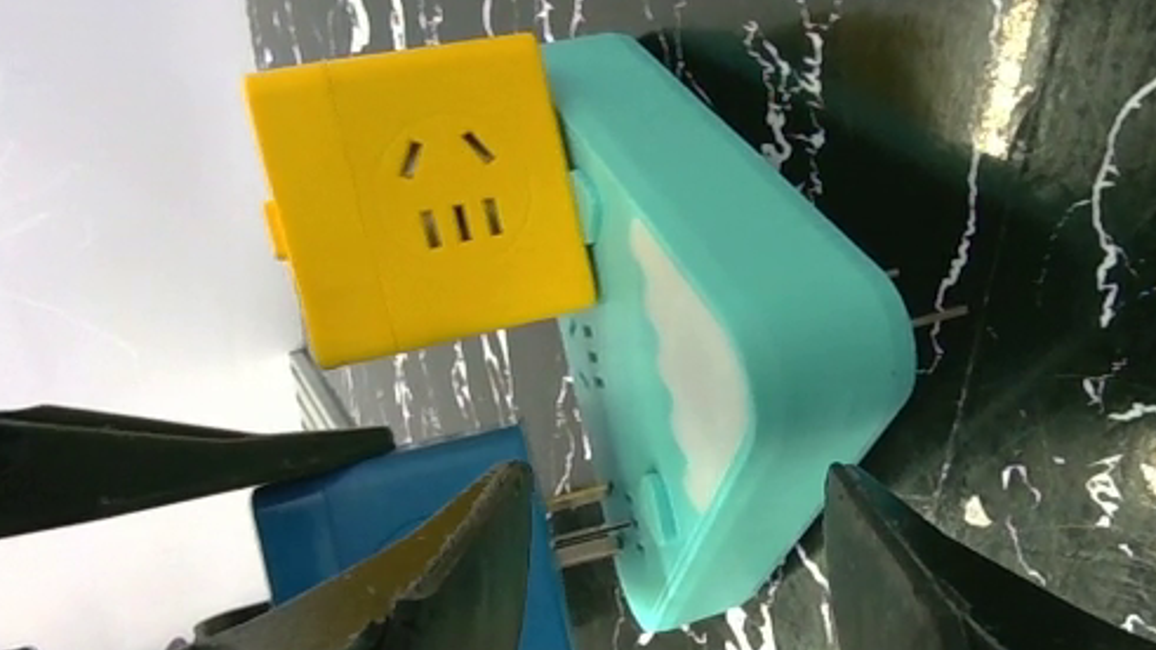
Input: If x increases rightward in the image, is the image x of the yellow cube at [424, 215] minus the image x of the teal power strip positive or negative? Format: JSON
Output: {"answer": "negative"}
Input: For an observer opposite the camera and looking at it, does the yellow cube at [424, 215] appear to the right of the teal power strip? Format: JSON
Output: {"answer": "yes"}
